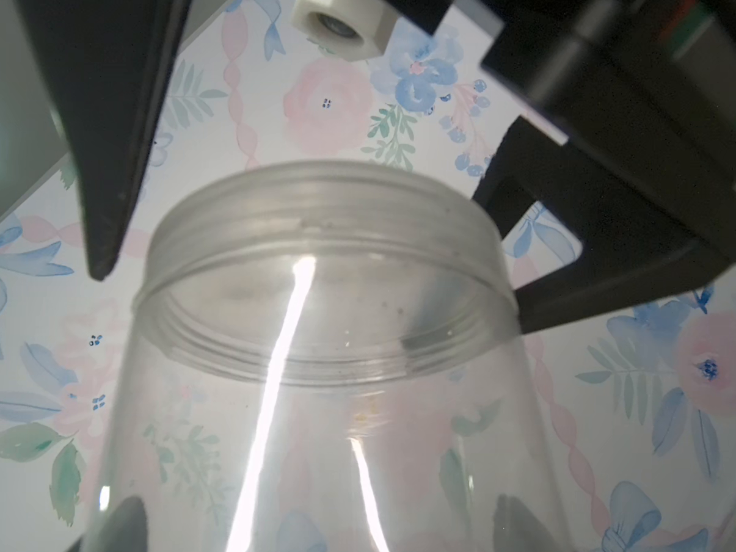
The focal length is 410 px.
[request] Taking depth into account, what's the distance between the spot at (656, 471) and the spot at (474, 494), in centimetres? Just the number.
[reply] 62.4
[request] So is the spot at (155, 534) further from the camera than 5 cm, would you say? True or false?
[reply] True.
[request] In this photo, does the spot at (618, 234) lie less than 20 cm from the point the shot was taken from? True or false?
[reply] True.
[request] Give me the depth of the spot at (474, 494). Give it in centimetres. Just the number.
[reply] 7.2
